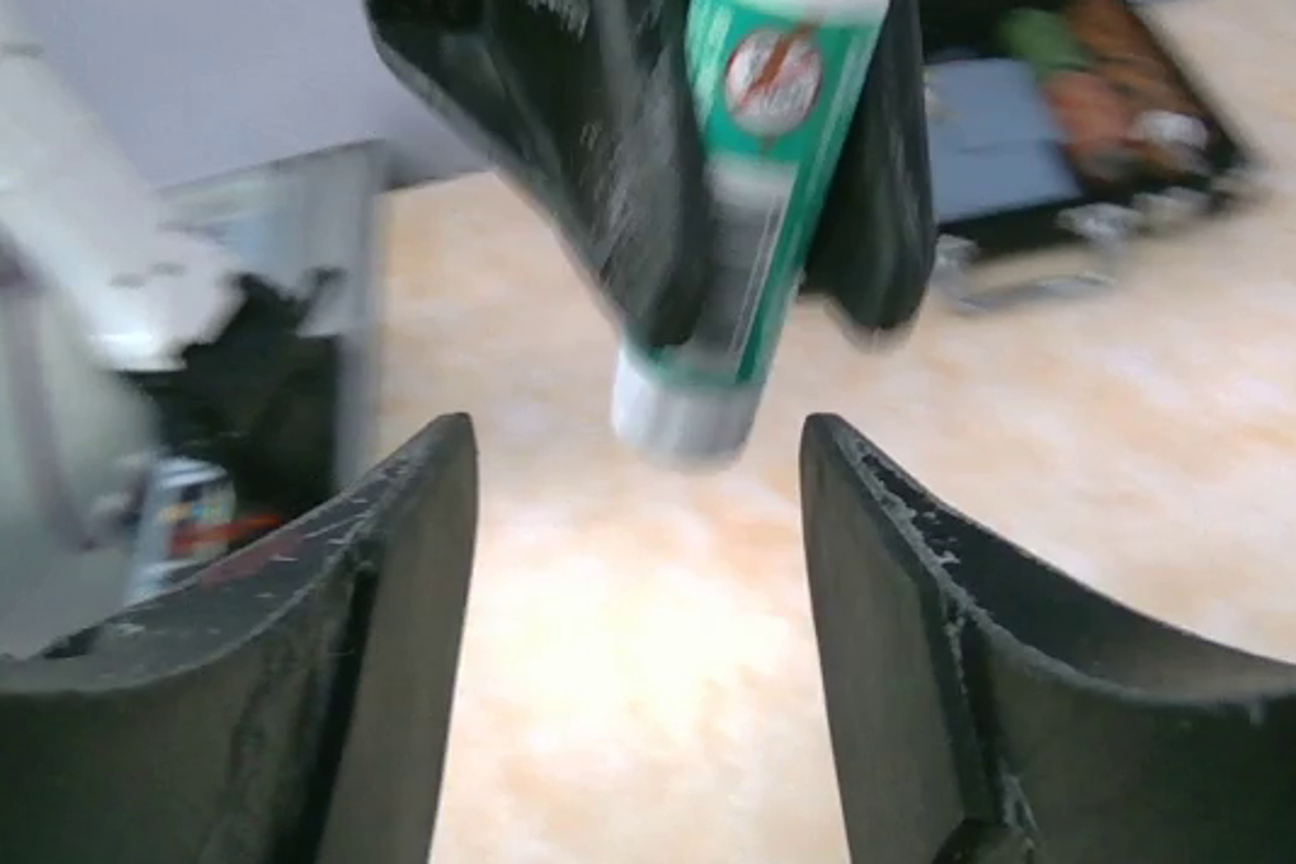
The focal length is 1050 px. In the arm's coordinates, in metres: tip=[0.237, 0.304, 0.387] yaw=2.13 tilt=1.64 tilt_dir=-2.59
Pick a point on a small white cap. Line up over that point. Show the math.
Small white cap: pixel (685, 425)
Spot straight below the gripper: (640, 438)
Gap right in the image: about 0.008 m
Gap up in the image: about -0.011 m
Image right, in the arm's axes = (cos(yaw), sin(yaw)) = (cos(2.13), sin(2.13)) = (-0.531, 0.848)
Image up, in the arm's axes = (-sin(yaw), cos(yaw)) = (-0.848, -0.531)
Move = gap right * image right + gap up * image up = 0.008 * (-0.531, 0.848) + (-0.011) * (-0.848, -0.531) = (0.005, 0.013) m
New position = tip + move = (0.237, 0.304) + (0.005, 0.013) = (0.242, 0.317) m
Length of the move = sqrt(0.005^2 + 0.013^2) = 0.014 m
Lined up before the move (within 0.02 m)? 0.014 < 0.02, so yes
